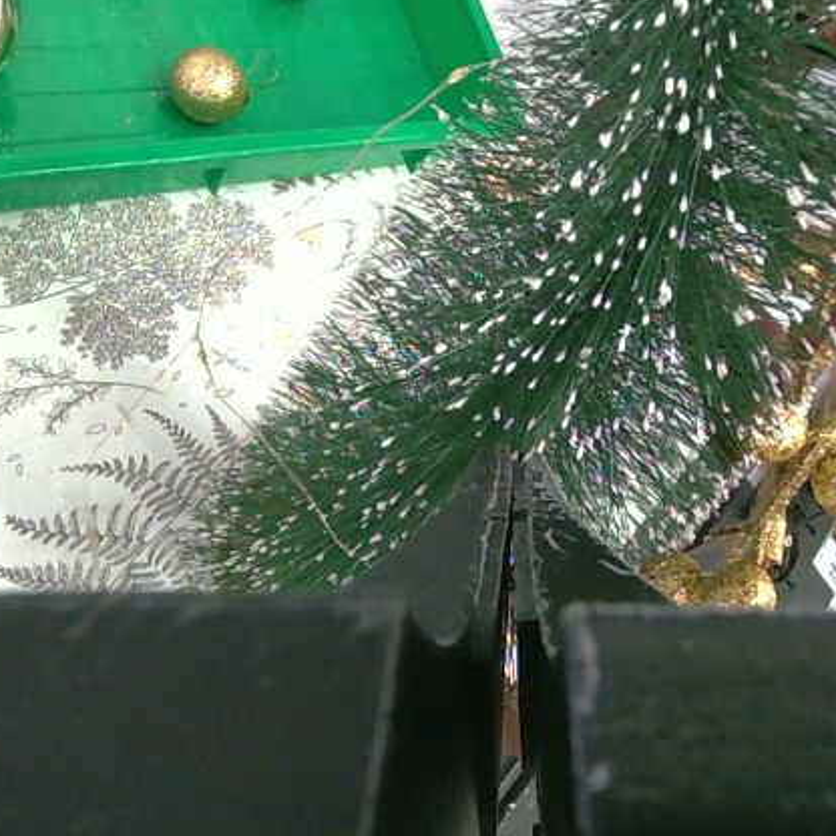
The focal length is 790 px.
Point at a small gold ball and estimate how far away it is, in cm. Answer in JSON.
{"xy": [205, 83], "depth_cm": 39.3}
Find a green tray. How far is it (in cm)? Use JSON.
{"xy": [77, 123], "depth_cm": 38.4}
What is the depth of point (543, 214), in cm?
14.5
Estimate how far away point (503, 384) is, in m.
0.15
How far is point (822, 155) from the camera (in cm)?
13.2
